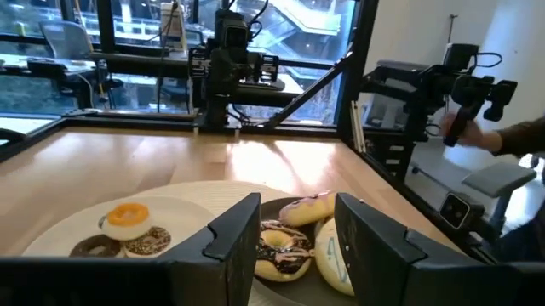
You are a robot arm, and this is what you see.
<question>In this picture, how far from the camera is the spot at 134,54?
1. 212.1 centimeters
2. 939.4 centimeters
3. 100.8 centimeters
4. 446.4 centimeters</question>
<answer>3</answer>
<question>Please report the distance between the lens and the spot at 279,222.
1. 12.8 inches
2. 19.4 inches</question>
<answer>1</answer>
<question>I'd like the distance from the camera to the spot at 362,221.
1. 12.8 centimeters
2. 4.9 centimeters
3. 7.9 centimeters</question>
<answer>3</answer>
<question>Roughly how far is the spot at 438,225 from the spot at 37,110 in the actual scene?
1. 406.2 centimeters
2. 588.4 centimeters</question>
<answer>1</answer>
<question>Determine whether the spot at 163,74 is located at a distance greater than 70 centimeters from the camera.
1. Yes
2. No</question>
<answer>1</answer>
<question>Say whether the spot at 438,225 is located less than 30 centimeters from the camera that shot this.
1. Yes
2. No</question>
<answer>2</answer>
